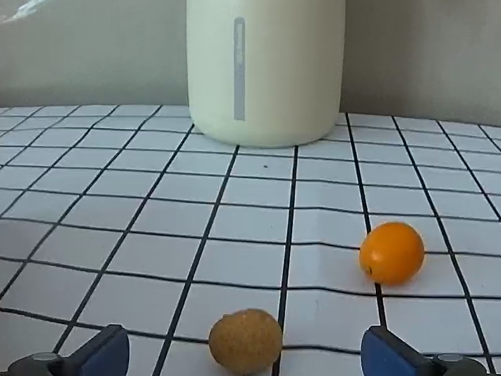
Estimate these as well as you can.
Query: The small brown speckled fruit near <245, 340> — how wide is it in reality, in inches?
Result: 1.1 in
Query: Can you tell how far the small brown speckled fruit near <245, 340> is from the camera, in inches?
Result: 6.8 in
